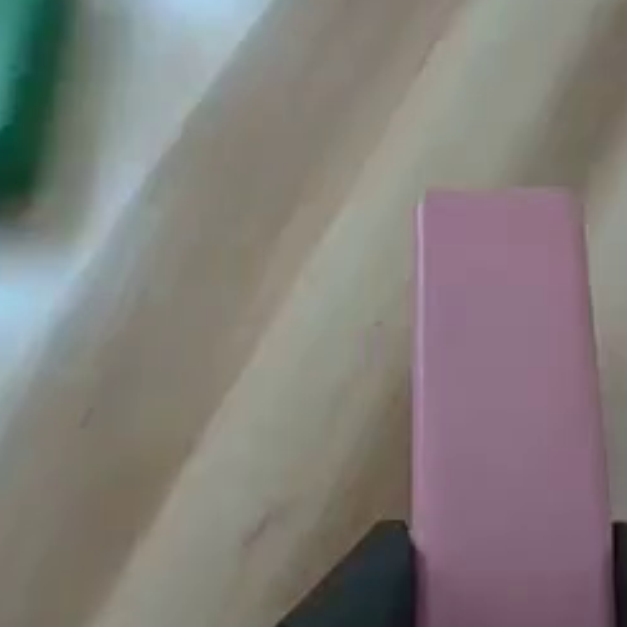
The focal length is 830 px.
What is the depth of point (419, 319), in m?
0.109
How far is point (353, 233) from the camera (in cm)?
15.2
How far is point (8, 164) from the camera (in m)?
0.164
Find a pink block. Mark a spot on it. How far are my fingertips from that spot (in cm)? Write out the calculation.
Where the fingertips would meet: pixel (507, 569), depth ≈ 11.0 cm
Pink block: pixel (513, 523), depth ≈ 9.9 cm
Ahead = object depth - fingertip depth = 9.9 - 11.0 = -1.1 cm
Right of the fingertips ≈ 0.0 cm
Down from the fingertips ≈ -0.7 cm
Total distance = sqrt(ahead^2 + right^2 + down^2) = sqrt((-1.1)^2 + 0.0^2 + (-0.7)^2) = 1.3 cm
